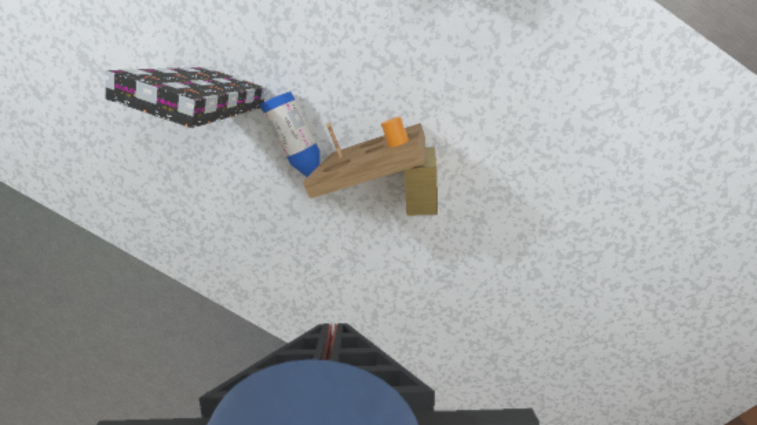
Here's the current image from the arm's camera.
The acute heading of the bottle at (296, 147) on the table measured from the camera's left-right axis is 66°.
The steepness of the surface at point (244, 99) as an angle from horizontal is 90°.
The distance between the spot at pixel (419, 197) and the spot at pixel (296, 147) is 212 millimeters.
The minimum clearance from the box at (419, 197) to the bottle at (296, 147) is 142 millimeters.
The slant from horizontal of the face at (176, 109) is 0°.
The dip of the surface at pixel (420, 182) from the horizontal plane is 0°.
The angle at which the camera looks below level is 65°.
